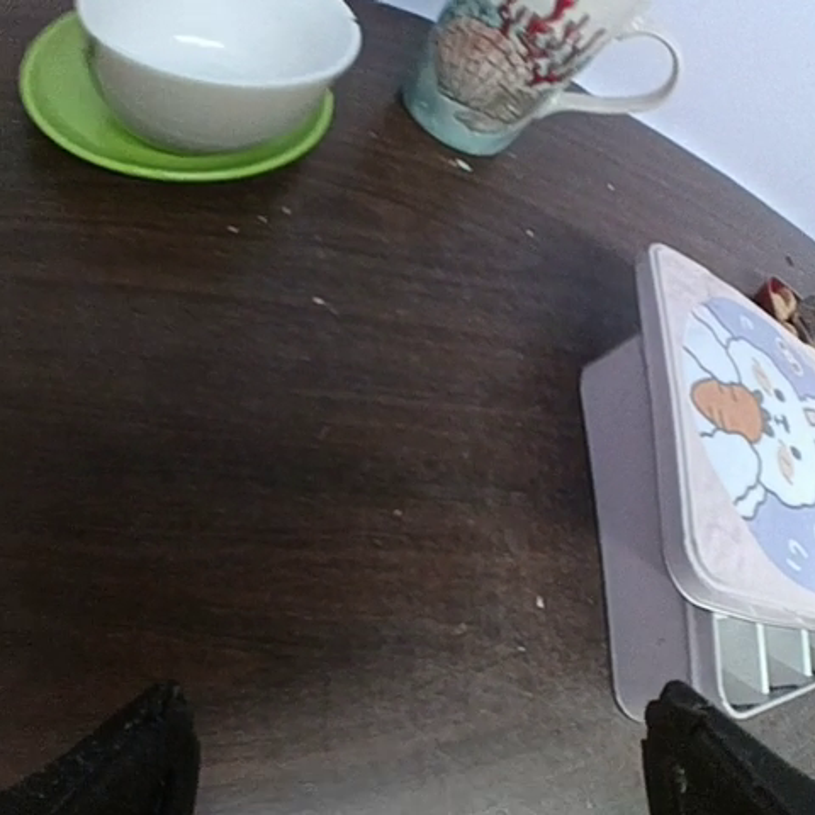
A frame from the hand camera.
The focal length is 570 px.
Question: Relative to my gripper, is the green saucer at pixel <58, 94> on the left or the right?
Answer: left

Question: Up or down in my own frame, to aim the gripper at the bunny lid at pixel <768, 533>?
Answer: down

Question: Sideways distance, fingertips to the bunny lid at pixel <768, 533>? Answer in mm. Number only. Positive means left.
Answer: -143

